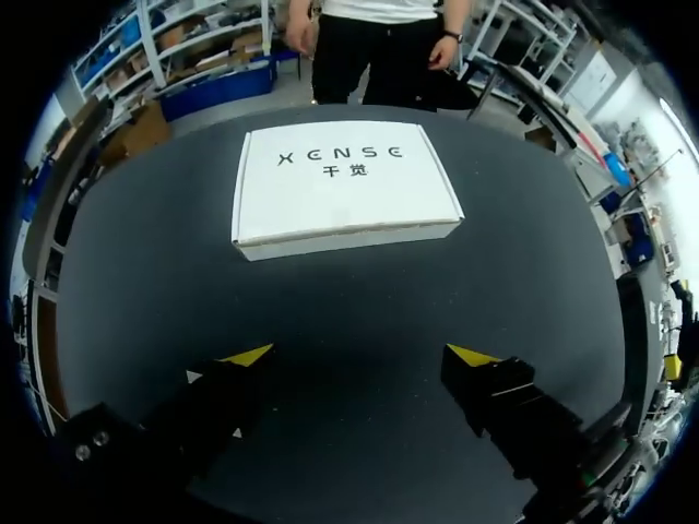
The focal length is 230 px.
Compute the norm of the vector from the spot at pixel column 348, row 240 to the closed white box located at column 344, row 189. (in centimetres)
About 4 centimetres apart.

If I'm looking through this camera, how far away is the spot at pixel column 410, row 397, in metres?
About 0.18 metres.

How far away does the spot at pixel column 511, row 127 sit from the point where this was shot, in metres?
It's roughly 1.80 metres from the lens.

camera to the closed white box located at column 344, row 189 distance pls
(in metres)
It's about 0.18 metres away.

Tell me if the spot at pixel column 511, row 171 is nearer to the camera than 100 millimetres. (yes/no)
no

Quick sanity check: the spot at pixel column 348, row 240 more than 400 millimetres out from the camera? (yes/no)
no

